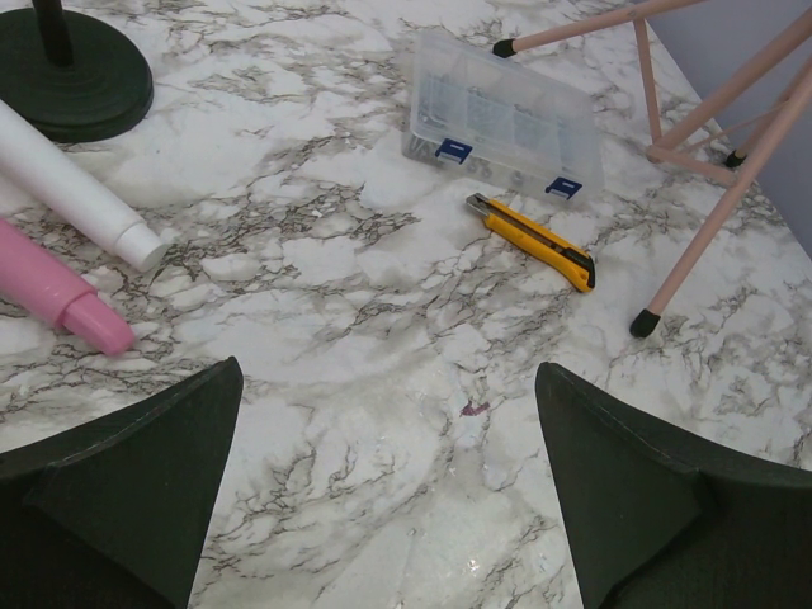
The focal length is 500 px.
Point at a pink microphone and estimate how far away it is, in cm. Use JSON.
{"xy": [51, 287], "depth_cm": 28.2}
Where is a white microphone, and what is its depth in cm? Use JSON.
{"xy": [69, 185], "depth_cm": 30.7}
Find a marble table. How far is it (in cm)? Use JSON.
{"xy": [381, 317], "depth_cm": 38.7}
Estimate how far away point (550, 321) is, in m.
0.449
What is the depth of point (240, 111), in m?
0.416
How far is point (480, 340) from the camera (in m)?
0.412
